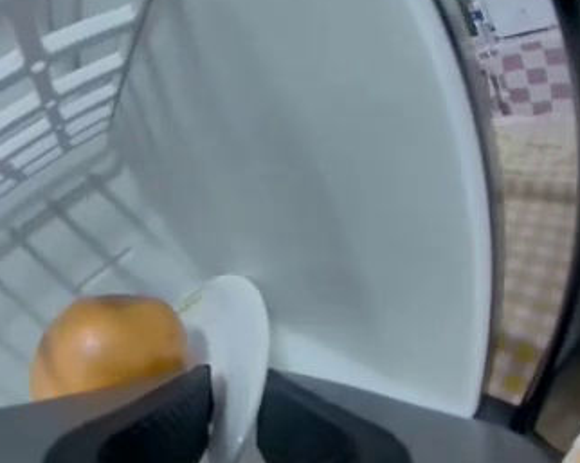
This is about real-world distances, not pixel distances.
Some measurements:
How distant is pixel 159,272 from pixel 413,33? No need to be exact. 22 centimeters
Guess how far pixel 56,182 is from the lens. No need to be exact. 15 centimeters
How far away from the viewer does pixel 114,154 sit? No need to be exact. 17 centimeters
Distance from pixel 438,395 to pixel 429,83? No need to be exact. 10 centimeters
Does pixel 413,33 or pixel 438,395 sit farther from the camera? pixel 438,395
I'd like the distance from the camera to pixel 429,83. No need to be exact. 4 centimeters
